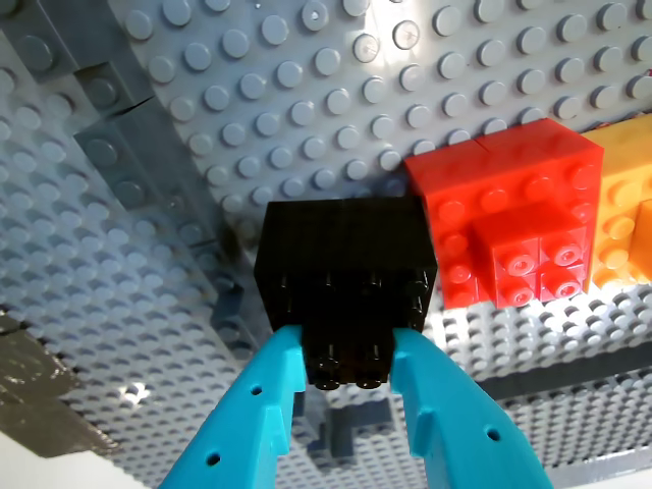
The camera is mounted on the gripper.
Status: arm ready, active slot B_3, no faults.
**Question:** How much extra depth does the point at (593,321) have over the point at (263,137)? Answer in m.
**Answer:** about 0.036 m

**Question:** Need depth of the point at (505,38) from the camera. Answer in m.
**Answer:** about 0.064 m

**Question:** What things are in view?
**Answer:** A grey studded baseplate, black, red, yellow-orange and dark grey toy bricks, and two light blue gripper fingers.

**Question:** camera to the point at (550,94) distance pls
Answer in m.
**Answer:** about 0.070 m

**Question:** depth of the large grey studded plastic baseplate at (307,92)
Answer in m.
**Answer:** about 0.068 m

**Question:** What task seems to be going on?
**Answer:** A gripper seems to be picking up or placing a black toy brick.

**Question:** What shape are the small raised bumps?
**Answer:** They are short, round cylinders.

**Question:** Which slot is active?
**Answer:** Slot B_3

